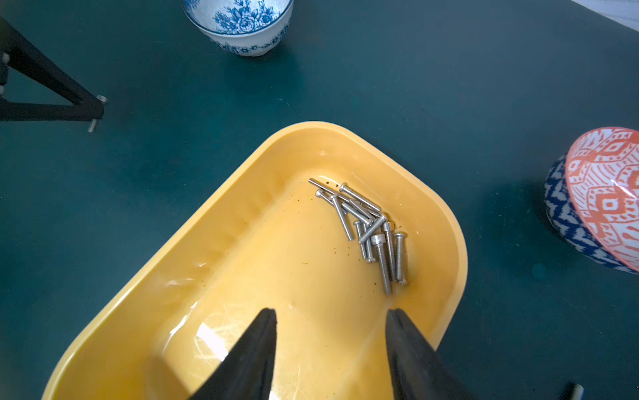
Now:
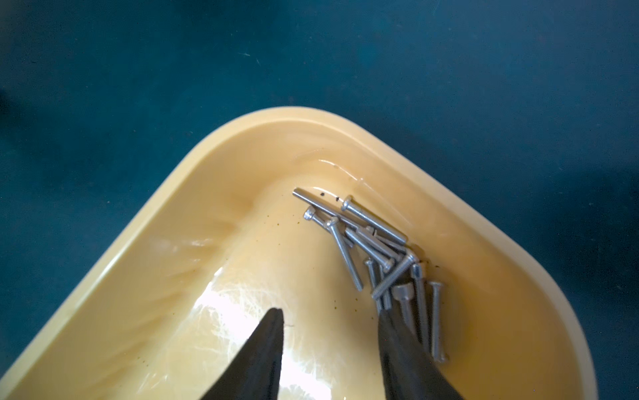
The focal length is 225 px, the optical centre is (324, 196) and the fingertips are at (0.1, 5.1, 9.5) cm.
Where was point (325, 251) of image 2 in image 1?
[328, 216]
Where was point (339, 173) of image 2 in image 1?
[339, 168]
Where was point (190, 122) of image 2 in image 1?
[243, 138]
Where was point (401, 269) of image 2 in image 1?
[378, 224]
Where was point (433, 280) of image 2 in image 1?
[397, 233]
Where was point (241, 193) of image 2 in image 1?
[279, 178]
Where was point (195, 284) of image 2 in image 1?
[243, 236]
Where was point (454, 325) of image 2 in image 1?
[412, 262]
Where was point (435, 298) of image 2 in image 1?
[399, 243]
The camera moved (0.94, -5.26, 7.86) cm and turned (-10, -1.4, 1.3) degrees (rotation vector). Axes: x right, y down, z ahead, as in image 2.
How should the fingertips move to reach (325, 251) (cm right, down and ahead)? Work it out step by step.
In image 1: (328, 216)
Lens distortion: small
Without the rotation = (328, 216) rotated by (10, 1.4, -1.3) degrees = (334, 176)
Parallax in y = 176 − 251 = -75 px
Pixels from centre = 176 − 196 = -20 px
Depth = (focal length × move down − pixels from centre × move ahead) ÷ parallax = (225 × (-5.26) − (-20) × 7.86) ÷ (-75) = (-1183.5 − (-157.2)) ÷ (-75) = -1026.3 ÷ (-75) = 13.7 cm
Right of the camera ≈ 0.1 cm
Down from the camera ≈ 3.1 cm
From the fingertips = (right, down, depth) − fingertips = (0.1, 3.1, 13.7) − (0.1, 5.1, 9.5) = (0.0, -2.0, 4.2) cm
Between the fingers? no
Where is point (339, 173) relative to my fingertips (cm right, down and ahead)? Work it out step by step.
In image 1: (339, 168)
Lens distortion: small
Without the rotation = (339, 168) rotated by (10, 1.4, -1.3) degrees = (344, 126)
Parallax in y = 126 − 173 = -47 px
Pixels from centre = 126 − 196 = -70 px
Depth = (focal length × move down − pixels from centre × move ahead) ÷ parallax = (225 × (-5.26) − (-70) × 7.86) ÷ (-47) = (-1183.5 − (-550.2)) ÷ (-47) = -633.3 ÷ (-47) = 13.5 cm
Right of the camera = (x − centre x) × depth ÷ focal length = (339 − 324) × 13.5 ÷ 225 = 0.9 cm
Down from the camera = (y − centre y) × depth ÷ focal length = (173 − 196) × 13.5 ÷ 225 = -1.4 cm
From the fingertips = (right, down, depth) − fingertips = (0.9, -1.4, 13.5) − (0.1, 5.1, 9.5) = (0.8, -6.5, 4.0) cm
Between the fingers? no
